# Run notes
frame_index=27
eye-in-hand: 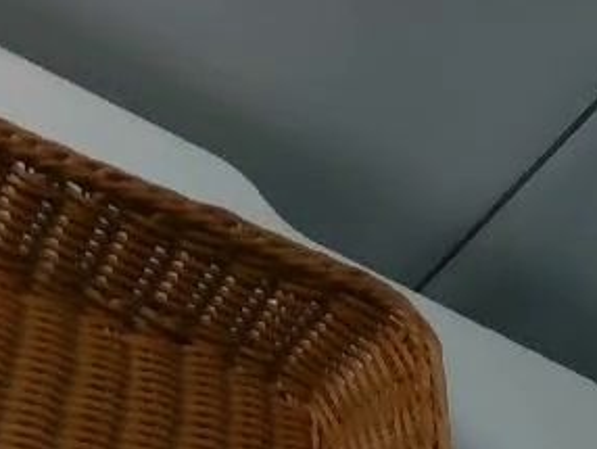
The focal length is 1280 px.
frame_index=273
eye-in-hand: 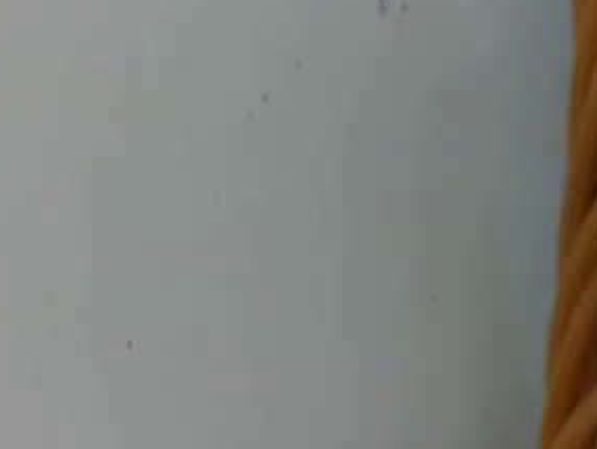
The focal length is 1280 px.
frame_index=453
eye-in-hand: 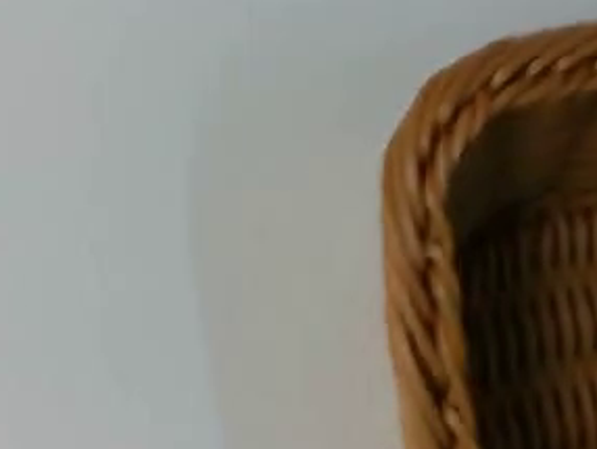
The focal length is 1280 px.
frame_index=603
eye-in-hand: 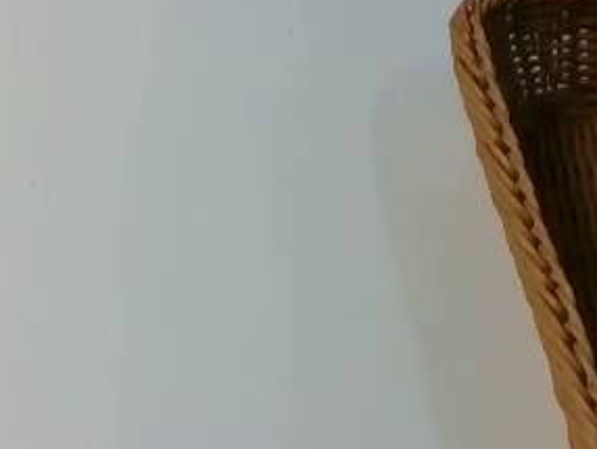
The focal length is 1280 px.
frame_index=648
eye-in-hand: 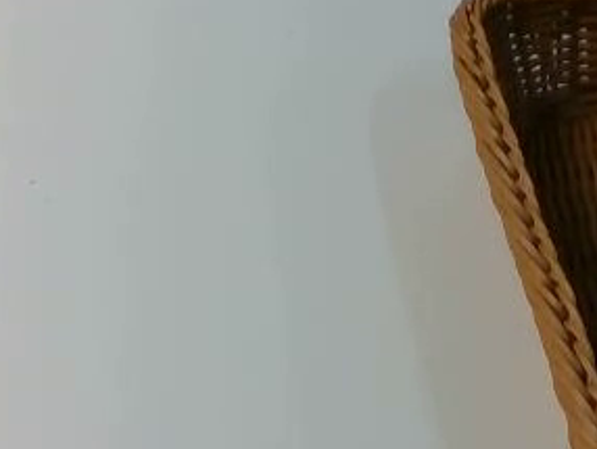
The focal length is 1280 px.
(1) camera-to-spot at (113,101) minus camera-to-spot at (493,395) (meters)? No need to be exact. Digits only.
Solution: 0.12
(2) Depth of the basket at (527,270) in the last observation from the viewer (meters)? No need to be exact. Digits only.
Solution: 0.46
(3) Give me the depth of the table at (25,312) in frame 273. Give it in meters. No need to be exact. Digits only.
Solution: 0.20
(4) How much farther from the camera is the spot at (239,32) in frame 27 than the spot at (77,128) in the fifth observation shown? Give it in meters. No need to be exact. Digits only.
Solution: 0.10
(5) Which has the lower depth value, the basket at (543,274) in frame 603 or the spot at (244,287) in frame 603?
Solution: basket at (543,274) in frame 603
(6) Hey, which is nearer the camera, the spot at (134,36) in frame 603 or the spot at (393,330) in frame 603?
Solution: spot at (393,330) in frame 603
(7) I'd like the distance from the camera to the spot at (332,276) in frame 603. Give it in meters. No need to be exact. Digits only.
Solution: 0.53
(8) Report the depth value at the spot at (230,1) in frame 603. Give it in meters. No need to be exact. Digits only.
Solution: 0.67
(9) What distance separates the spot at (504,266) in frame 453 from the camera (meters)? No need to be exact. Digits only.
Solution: 0.33
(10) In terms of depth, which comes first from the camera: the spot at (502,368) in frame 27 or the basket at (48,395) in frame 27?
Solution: basket at (48,395) in frame 27
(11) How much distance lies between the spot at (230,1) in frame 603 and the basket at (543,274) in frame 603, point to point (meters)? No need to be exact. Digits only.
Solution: 0.28
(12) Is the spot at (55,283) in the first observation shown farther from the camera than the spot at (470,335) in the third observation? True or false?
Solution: True
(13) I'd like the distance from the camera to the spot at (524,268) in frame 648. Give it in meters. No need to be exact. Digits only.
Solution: 0.46
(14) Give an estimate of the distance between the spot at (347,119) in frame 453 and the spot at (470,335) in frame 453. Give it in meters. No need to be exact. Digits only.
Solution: 0.06
